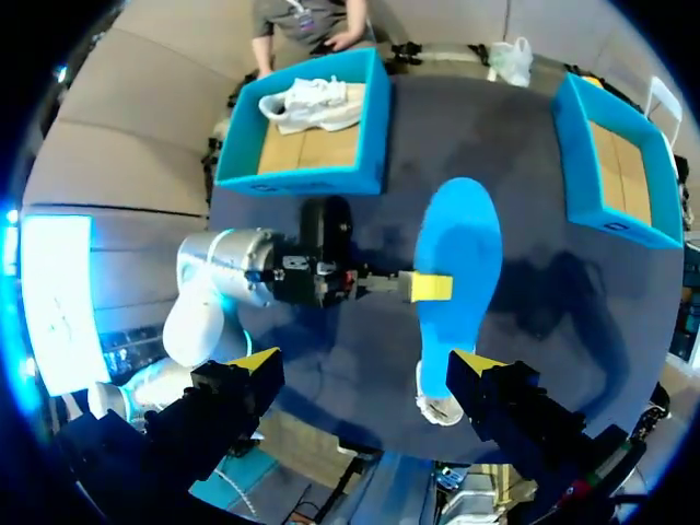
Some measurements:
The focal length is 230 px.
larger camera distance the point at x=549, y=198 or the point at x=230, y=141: The point at x=230, y=141.
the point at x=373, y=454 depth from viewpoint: 943 mm.
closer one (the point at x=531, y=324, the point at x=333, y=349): The point at x=531, y=324.
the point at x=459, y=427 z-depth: 423 mm.
